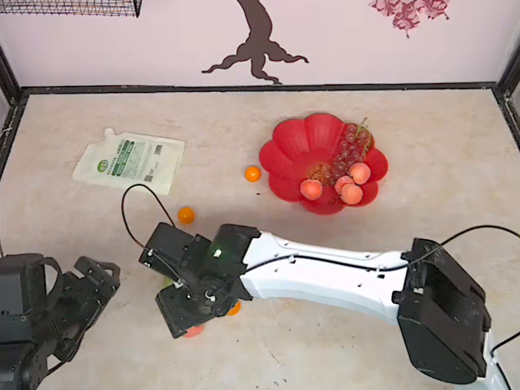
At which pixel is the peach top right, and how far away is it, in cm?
(360, 173), 103.1 cm
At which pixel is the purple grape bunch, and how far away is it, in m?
(356, 140), 1.058 m
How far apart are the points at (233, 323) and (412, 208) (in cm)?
42.2
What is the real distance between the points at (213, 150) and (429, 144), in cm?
47.4
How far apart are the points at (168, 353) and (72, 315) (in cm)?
26.4
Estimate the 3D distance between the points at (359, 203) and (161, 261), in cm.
46.4
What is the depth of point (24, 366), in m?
0.511
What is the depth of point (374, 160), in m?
1.056
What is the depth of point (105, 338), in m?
0.881
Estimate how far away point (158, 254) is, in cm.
66.2
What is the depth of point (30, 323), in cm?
55.5
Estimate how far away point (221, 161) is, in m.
1.099
